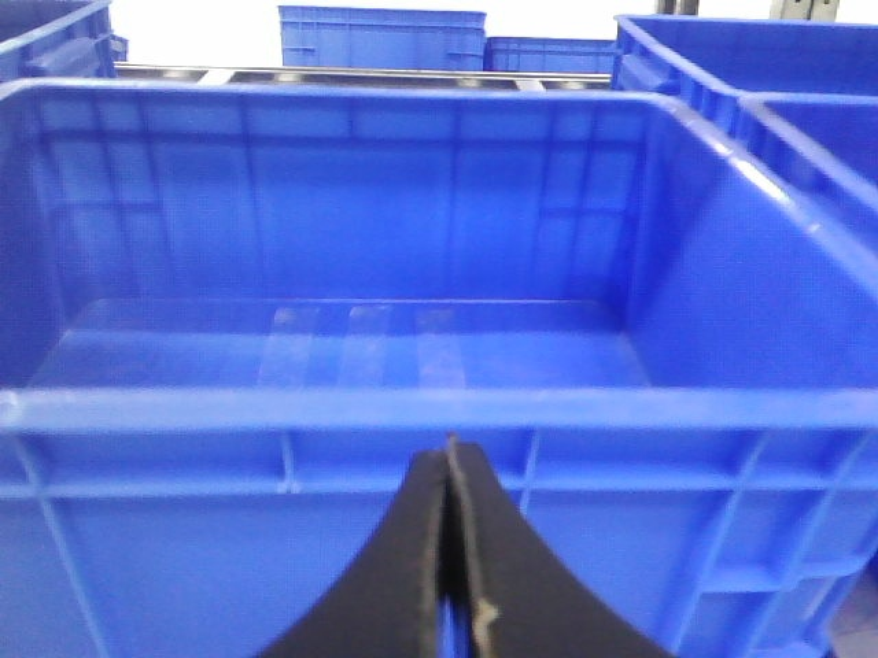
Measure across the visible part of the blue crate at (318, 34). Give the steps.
Physical size ≈ 40.7 cm
Edge pixels: (282, 35), (483, 42)
Apparent size = √((483 - 282)² + (42 - 35)²) = 201 px
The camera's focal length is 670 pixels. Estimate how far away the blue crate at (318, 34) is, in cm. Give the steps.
Distance from the camera = focal length × physical size / apparent size = 670 × 40.7 / 201 = 135.7 cm
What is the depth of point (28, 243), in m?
0.424
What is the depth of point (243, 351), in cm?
46.0
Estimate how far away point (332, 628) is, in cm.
6.6
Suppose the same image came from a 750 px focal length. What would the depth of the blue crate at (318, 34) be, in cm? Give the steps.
Distance from the camera = focal length × physical size / apparent size = 750 × 40.7 / 201 = 151.9 cm
